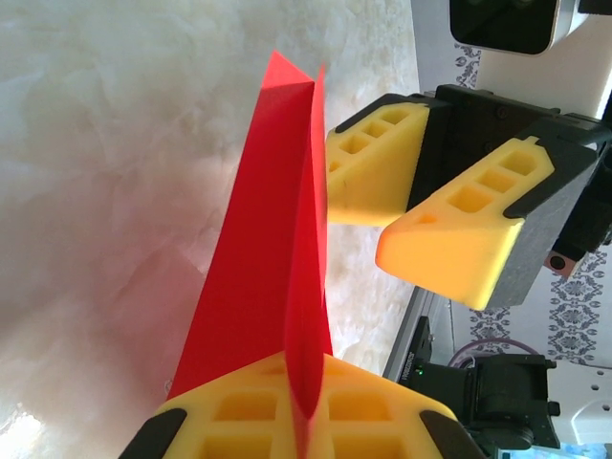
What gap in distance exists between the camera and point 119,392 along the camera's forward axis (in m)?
0.12

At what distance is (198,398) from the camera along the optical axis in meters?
0.07

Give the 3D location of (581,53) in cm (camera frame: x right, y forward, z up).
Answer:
(9.2, 12.1, 5.9)

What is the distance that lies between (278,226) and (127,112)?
0.07m

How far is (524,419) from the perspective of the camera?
0.34 metres

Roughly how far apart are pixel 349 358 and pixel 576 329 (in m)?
0.57

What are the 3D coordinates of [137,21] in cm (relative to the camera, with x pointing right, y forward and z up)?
(-5.6, 12.9, 7.3)

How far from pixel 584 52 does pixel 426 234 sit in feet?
0.29

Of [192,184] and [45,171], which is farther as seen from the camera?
[192,184]

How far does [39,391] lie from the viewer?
0.340 ft

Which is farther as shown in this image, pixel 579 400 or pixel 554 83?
pixel 579 400

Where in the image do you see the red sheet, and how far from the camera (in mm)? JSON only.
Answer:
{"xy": [253, 269], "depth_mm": 112}

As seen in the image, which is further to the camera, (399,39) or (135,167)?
(399,39)

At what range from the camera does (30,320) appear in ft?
0.33

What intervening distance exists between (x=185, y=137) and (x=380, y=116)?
76 mm

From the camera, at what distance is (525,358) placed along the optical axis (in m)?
0.37

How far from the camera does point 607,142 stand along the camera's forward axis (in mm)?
113

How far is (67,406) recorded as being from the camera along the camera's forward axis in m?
0.11
